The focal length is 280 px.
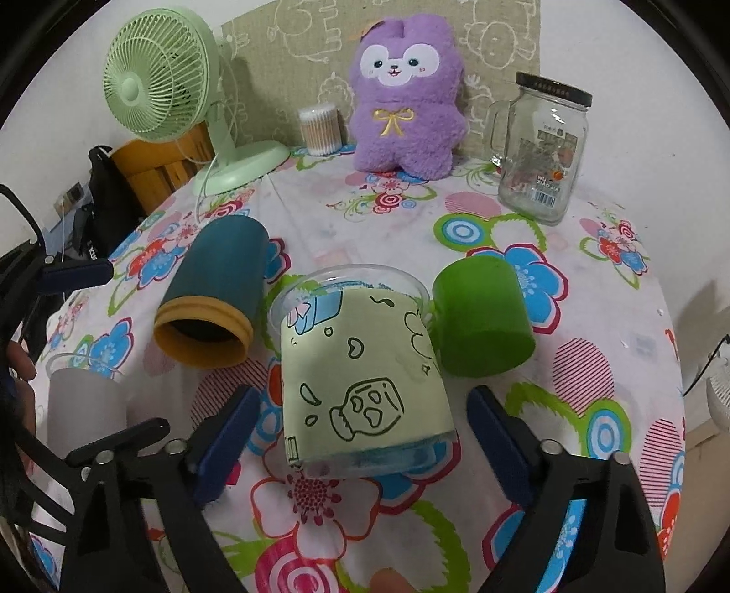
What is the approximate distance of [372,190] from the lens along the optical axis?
0.282m

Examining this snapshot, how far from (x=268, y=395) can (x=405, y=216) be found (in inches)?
7.47

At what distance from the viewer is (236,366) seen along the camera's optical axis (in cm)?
16.8

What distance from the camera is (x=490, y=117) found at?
274mm

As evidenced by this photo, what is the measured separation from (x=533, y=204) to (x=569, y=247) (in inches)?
2.11

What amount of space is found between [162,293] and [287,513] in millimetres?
229

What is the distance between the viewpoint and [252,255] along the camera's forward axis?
0.180 metres

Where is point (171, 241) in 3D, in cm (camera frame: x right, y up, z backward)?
(-23.9, 8.8, -28.4)

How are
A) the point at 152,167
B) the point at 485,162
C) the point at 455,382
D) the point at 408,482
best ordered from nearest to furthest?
the point at 408,482
the point at 455,382
the point at 485,162
the point at 152,167

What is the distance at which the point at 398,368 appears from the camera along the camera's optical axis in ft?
0.298

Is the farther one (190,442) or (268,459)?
(268,459)

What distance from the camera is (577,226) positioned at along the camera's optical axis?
0.728 ft

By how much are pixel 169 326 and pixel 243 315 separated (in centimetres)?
6.0

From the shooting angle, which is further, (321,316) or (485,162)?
(485,162)

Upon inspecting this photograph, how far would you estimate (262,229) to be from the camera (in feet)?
0.661

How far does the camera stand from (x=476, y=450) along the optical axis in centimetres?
12.2

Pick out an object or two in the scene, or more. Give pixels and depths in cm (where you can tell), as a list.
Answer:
- glass jar (542, 150)
- green cup (478, 320): 11.7 cm
- purple plush (405, 91): 22.1 cm
- white-sleeved clear cup (81, 401)
- green fan (154, 77)
- cotton-swab box (318, 127): 34.0 cm

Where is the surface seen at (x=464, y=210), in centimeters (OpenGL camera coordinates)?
(9.7, 9.8, -24.5)
